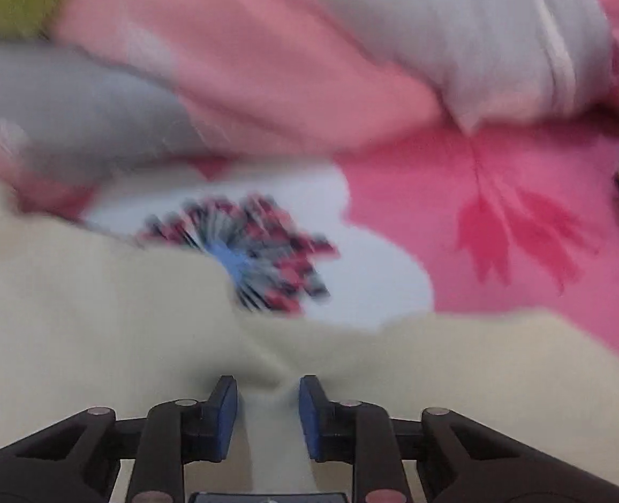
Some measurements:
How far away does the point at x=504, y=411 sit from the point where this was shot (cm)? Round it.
Around 13 centimeters.
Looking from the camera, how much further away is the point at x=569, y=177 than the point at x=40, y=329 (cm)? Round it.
I'd say 12 centimeters.
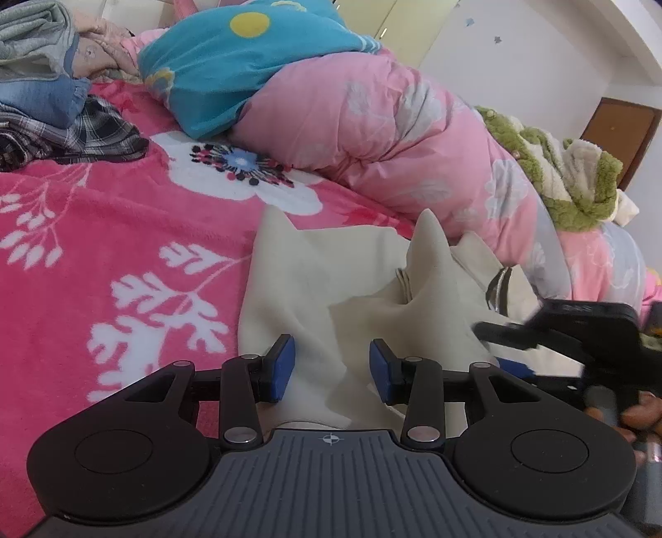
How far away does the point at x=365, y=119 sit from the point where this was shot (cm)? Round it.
Around 37 centimeters.
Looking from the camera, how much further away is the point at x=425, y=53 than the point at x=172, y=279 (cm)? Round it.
I'd say 141 centimeters.
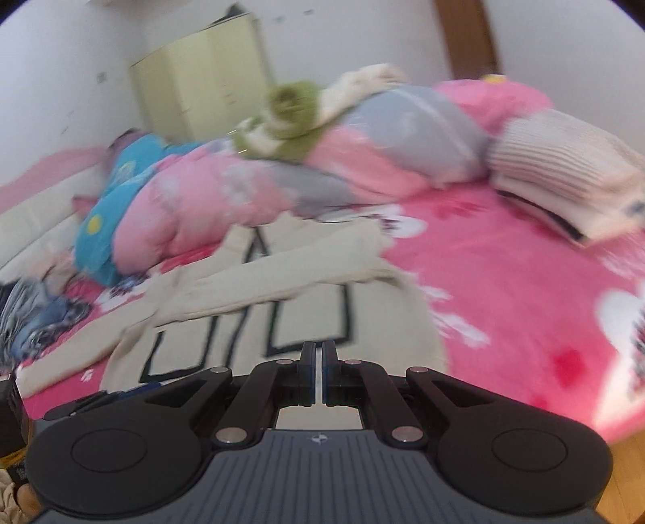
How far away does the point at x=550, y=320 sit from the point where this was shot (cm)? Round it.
Around 28 centimeters.
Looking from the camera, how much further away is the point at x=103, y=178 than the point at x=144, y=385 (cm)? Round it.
I'd say 98 centimeters.
